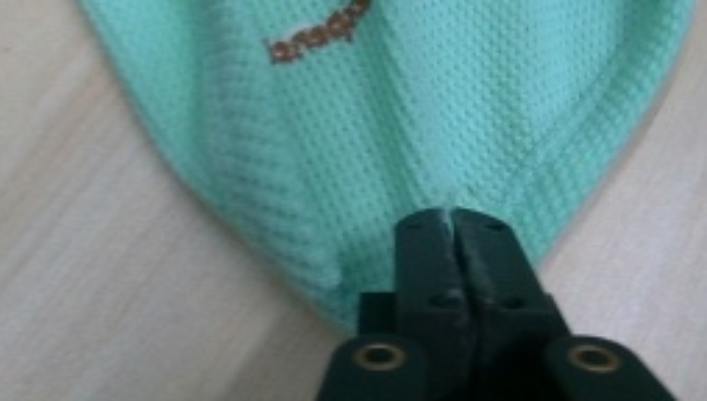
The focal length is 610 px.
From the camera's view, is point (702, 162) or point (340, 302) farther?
point (702, 162)

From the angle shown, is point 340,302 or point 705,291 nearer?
point 340,302

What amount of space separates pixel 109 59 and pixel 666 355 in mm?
126

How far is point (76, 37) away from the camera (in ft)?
0.42

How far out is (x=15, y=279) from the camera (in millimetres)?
110

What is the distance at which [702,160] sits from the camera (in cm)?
12.8

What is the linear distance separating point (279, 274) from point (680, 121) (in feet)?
0.31

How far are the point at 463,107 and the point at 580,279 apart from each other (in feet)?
0.14

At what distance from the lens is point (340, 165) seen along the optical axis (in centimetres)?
10.4

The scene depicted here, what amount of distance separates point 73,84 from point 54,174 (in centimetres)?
1.9

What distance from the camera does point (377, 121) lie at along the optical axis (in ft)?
0.35

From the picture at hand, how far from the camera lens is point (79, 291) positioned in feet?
0.36

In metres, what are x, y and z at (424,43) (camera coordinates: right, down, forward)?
(0.013, -0.029, 0.113)

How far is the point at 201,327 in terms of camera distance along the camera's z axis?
10.9cm

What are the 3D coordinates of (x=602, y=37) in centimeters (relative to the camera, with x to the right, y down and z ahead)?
(5.2, -3.4, 12.4)

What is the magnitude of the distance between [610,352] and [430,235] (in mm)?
32

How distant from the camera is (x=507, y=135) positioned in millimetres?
108

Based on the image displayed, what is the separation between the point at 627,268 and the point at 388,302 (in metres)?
0.06

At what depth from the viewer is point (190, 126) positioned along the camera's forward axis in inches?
4.23

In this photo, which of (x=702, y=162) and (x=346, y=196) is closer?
(x=346, y=196)

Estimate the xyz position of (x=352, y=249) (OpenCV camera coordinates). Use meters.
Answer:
(0.000, 0.008, 0.099)
